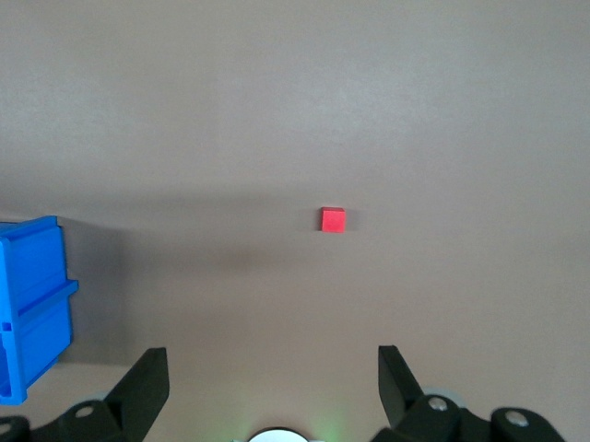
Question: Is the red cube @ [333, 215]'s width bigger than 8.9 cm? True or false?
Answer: false

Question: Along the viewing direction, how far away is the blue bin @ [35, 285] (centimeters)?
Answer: about 53.8 cm

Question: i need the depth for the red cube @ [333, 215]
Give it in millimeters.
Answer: about 569 mm

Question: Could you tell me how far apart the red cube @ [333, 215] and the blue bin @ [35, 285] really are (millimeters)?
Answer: about 470 mm

